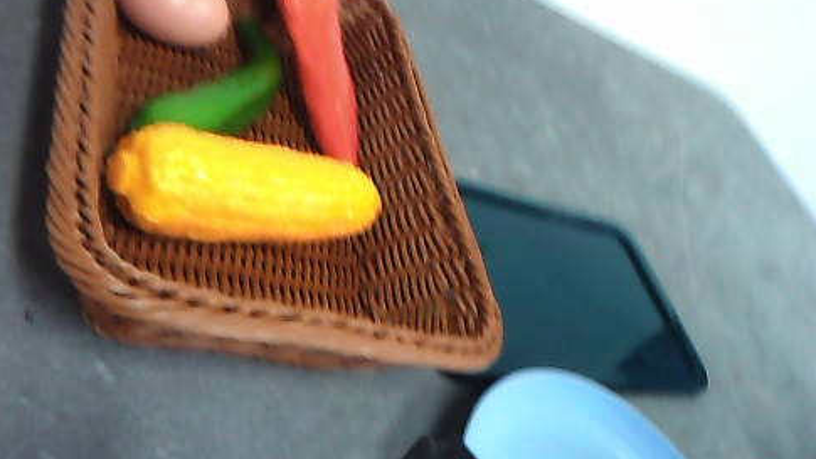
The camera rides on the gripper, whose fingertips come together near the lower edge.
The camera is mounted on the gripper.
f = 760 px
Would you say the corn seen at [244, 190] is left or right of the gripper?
Left
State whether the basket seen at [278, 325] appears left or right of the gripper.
Left
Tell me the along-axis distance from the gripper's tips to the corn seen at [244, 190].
21.0cm
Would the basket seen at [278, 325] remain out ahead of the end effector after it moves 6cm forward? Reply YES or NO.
YES
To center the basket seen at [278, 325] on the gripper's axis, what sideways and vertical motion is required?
Left by 6.0cm, then down by 4.4cm
